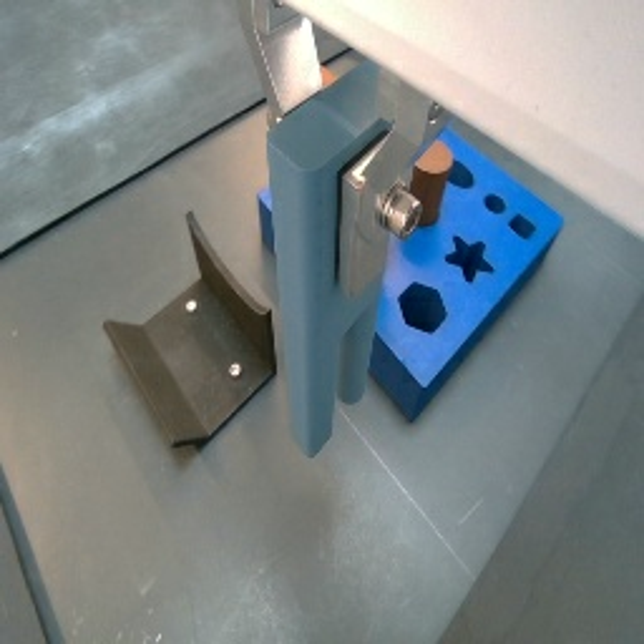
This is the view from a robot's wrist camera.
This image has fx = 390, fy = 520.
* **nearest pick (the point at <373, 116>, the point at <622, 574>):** the point at <373, 116>
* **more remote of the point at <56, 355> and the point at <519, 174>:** the point at <519, 174>
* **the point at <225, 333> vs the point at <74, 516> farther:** the point at <225, 333>
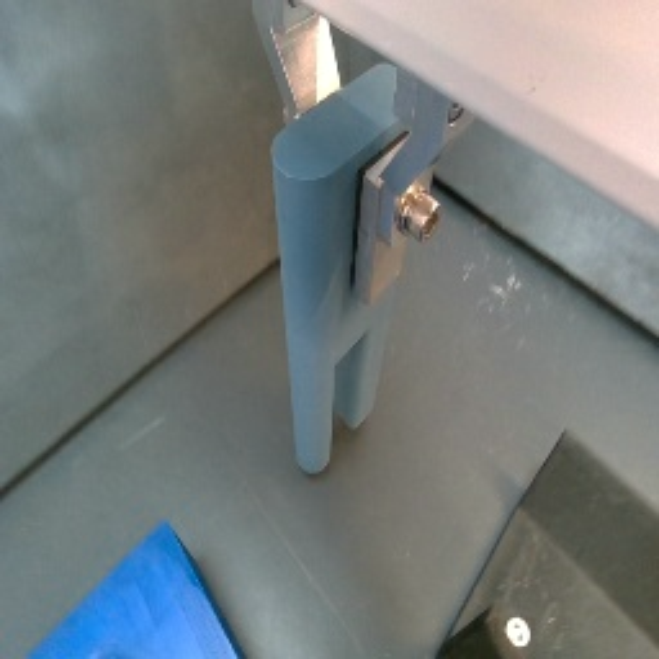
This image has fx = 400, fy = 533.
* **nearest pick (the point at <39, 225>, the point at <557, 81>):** the point at <557, 81>
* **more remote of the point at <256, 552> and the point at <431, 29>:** the point at <256, 552>
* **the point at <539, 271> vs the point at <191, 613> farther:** the point at <539, 271>
